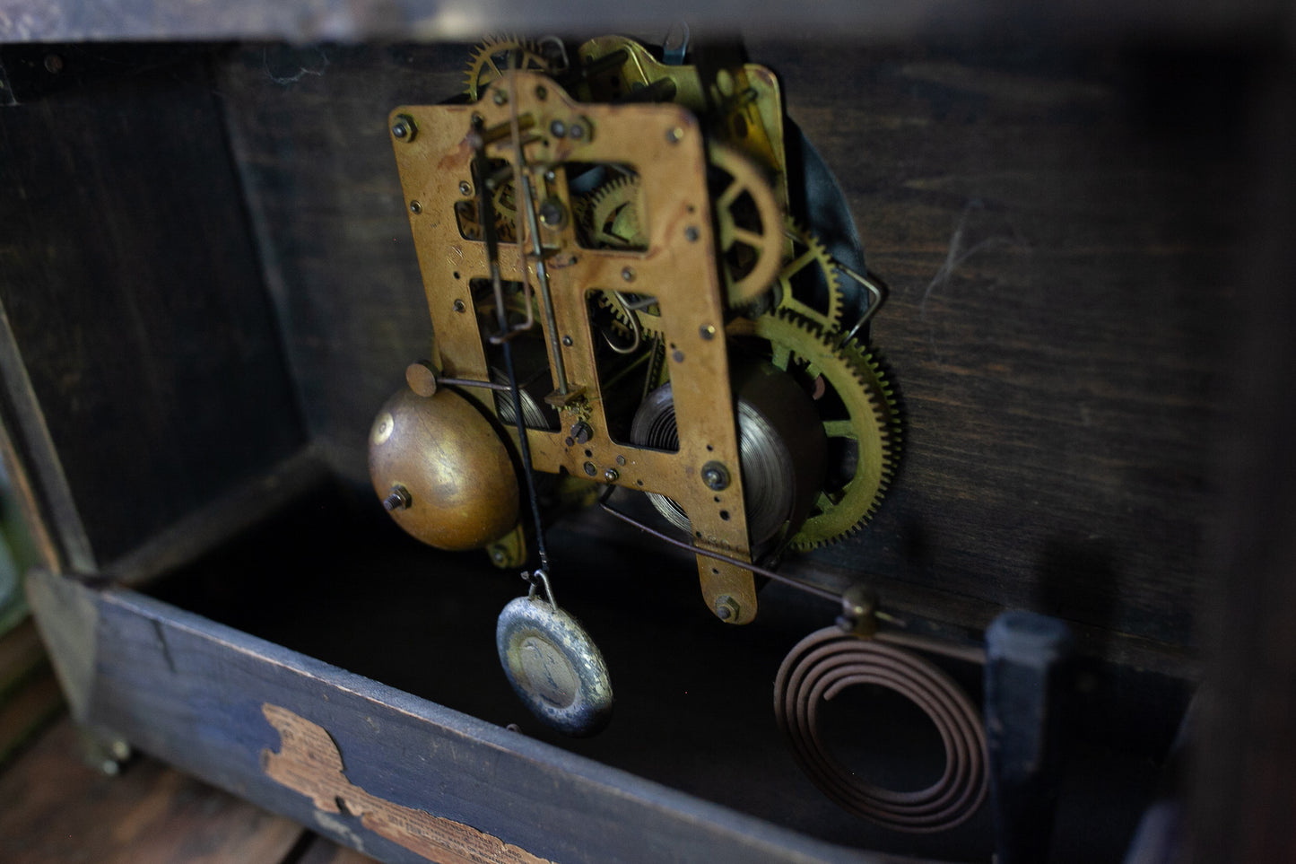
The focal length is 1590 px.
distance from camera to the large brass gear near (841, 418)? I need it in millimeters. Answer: 431 mm.
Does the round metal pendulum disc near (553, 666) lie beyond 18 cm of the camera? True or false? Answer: True.
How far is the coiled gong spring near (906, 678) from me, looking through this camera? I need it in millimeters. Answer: 371 mm.
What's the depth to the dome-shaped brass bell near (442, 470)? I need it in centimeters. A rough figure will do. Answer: 44 cm.
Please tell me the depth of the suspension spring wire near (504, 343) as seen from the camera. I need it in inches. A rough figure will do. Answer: 16 in.
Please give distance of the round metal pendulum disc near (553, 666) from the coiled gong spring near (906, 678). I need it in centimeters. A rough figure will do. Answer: 10 cm.
